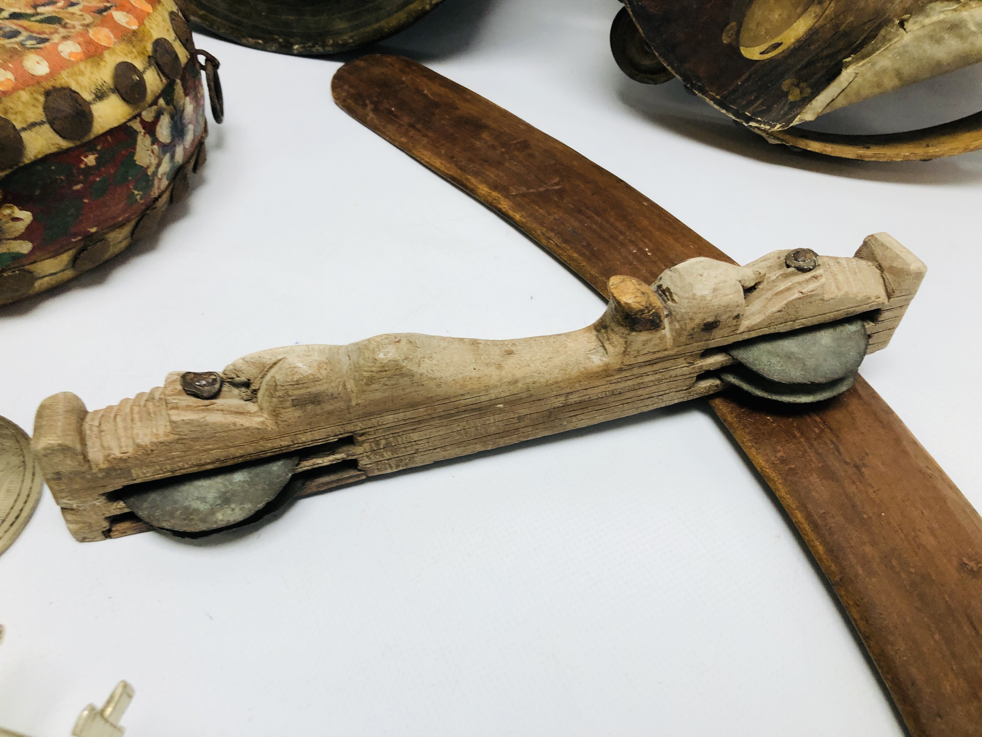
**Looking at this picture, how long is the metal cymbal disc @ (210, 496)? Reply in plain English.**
Based on the photo, the length of the metal cymbal disc @ (210, 496) is estimated at 5 cm.

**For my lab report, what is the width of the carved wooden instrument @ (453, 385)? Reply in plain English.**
The carved wooden instrument @ (453, 385) is approximately 4 cm in width.

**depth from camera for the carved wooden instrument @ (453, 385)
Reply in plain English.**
The carved wooden instrument @ (453, 385) lies at roughly 30 cm from the camera.

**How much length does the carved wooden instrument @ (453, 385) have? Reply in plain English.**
At its longest, the carved wooden instrument @ (453, 385) measures roughly 31 cm.

